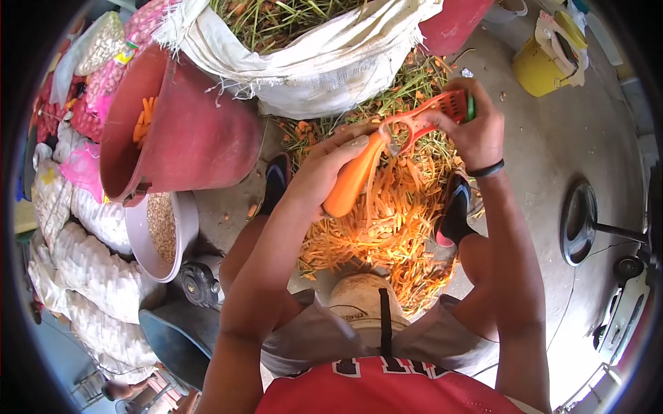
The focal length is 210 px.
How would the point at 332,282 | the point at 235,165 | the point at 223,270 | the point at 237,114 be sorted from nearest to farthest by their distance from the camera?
the point at 223,270, the point at 237,114, the point at 235,165, the point at 332,282

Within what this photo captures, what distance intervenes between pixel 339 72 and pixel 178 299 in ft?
3.966

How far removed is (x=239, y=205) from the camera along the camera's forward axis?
812 mm

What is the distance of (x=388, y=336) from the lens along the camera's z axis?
39.9 centimetres

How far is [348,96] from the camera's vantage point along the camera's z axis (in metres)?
0.435

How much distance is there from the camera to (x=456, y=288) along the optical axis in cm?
73.4

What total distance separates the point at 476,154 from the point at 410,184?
0.389 m

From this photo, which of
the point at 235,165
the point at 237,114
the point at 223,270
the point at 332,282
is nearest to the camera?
the point at 223,270

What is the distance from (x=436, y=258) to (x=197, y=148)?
33.54 inches

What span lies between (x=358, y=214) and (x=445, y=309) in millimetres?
324

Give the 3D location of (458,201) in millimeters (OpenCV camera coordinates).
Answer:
(397, -40, 639)

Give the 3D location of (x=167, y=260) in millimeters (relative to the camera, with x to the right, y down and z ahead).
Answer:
(-872, 238, 794)

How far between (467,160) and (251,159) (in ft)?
2.397

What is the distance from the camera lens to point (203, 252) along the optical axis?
767mm

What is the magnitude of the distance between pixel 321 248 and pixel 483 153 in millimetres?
618

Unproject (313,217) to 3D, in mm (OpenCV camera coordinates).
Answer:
(-33, 5, 262)

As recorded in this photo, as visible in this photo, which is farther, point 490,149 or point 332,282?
point 332,282

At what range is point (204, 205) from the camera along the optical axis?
32.07 inches

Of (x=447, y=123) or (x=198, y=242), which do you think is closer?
(x=447, y=123)

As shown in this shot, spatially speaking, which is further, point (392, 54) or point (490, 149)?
point (392, 54)

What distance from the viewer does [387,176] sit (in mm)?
537

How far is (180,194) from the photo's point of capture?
674 millimetres

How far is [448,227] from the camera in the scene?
67.5cm
